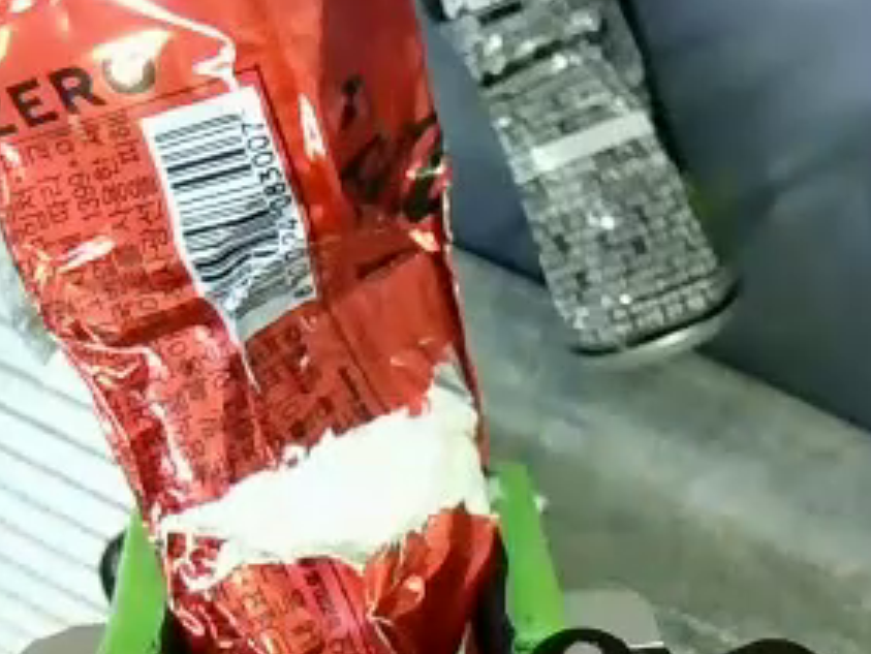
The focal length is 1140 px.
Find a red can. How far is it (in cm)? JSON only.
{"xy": [190, 51], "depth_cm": 10.2}
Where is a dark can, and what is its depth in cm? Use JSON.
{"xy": [528, 10], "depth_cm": 25.2}
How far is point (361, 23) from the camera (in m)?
0.110
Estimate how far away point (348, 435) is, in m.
0.113
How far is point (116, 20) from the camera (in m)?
0.103
